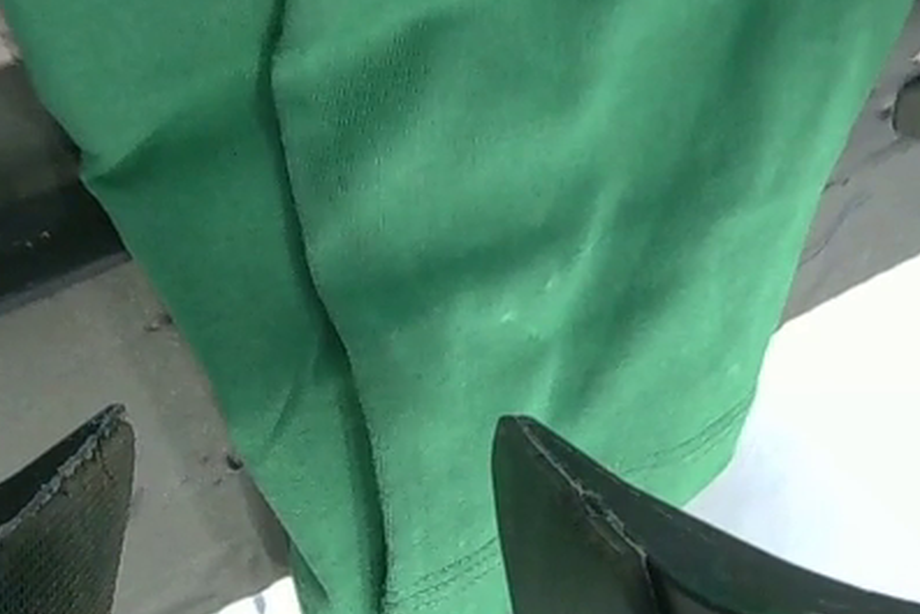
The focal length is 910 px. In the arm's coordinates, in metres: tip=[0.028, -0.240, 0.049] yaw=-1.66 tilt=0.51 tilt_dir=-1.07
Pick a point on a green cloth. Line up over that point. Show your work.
Green cloth: at (460, 68)
Going straight down, the gripper lands at: (285, 372)
Gap right in the picture ≈ 0.042 m
Gap up in the picture ≈ 0.043 m
Picture right, in the arm's axes = (cos(yaw), sin(yaw)) = (cos(-1.66), sin(-1.66)) = (-0.089, -0.996)
Picture up, in the arm's axes = (-sin(yaw), cos(yaw)) = (0.996, -0.089)
Move = gap right × picture right + gap up × picture up = 0.042 × (-0.089, -0.996) + 0.043 × (0.996, -0.089) = (0.039, -0.046) m
Goal = tip + move = (0.028, -0.240) + (0.039, -0.046) = (0.067, -0.286) m
Distance to move = √(0.039² + (-0.046)²) = 0.060 m
Lined up before moving (within 0.02 m)? 0.060 ≥ 0.02, so no
